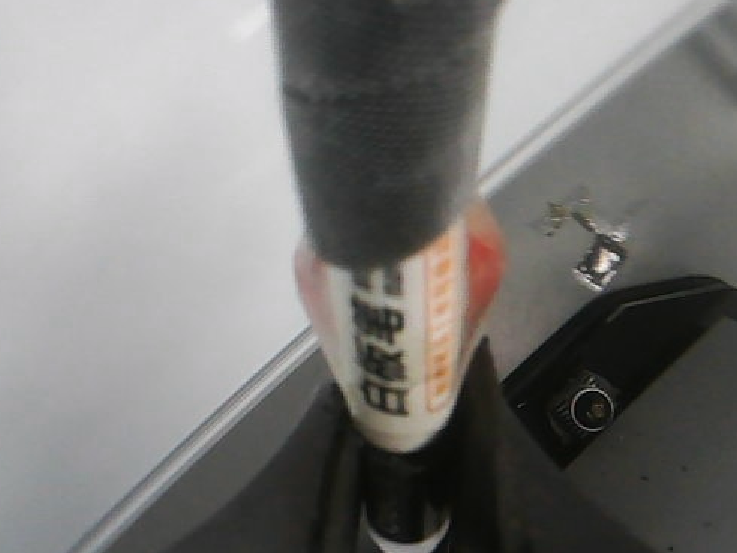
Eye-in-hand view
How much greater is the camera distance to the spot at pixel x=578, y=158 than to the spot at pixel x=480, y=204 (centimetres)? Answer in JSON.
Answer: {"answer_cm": 99.2}
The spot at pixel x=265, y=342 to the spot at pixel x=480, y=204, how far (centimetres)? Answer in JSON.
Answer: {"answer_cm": 27.0}
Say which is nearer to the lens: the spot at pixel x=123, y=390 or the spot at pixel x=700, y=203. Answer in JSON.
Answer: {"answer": "spot at pixel x=123, y=390"}
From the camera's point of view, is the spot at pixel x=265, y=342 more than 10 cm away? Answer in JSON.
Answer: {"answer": true}
